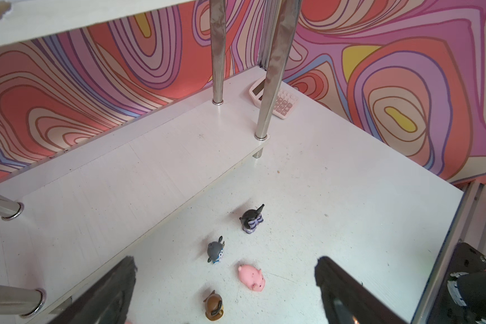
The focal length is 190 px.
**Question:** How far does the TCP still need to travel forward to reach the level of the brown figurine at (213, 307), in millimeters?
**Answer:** 92 millimeters

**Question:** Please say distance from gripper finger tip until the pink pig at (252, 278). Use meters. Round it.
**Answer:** 0.26 meters

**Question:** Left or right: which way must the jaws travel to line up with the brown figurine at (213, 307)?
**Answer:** left

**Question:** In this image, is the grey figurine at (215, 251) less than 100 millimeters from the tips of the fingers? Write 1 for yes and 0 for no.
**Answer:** 0

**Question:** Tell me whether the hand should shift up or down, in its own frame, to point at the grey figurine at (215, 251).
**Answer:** down

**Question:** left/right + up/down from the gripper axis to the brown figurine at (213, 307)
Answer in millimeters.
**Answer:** 16 millimeters to the left, then 212 millimeters down

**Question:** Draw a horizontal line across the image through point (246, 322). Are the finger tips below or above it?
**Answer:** above

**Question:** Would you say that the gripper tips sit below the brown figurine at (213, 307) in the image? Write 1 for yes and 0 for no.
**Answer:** 0

